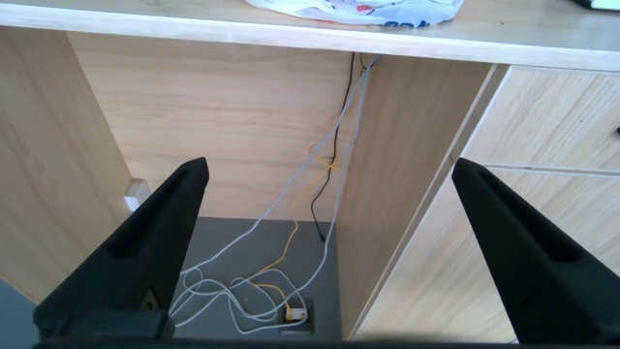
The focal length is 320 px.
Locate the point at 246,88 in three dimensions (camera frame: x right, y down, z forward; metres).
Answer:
(-0.152, -0.215, 0.772)

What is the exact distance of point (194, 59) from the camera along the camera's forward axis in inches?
28.27

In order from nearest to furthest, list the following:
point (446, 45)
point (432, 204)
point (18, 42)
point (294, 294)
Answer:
point (446, 45)
point (432, 204)
point (18, 42)
point (294, 294)

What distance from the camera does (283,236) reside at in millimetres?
1138

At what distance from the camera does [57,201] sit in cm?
67.1

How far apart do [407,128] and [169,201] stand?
45.7 centimetres

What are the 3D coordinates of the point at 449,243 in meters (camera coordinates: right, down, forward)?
(0.220, 0.102, 0.509)

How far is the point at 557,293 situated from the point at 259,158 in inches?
35.29

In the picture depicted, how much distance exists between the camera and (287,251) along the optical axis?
1.106m

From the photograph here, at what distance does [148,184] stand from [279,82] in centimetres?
58.3

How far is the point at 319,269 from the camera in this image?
3.523 ft

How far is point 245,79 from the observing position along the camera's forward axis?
754 millimetres

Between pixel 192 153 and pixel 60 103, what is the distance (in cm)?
33.1

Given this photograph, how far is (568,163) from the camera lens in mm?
386

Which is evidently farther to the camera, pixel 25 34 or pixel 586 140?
pixel 25 34

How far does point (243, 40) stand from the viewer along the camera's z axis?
0.272 metres

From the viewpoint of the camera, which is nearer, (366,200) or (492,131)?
(492,131)

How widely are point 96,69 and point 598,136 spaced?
3.012ft

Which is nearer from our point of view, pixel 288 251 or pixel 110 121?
pixel 110 121

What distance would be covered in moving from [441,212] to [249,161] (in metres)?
0.628

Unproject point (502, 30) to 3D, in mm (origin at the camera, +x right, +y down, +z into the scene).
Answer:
(176, -136, 295)

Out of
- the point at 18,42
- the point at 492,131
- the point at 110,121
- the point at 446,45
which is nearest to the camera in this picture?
the point at 446,45

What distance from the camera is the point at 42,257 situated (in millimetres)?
637
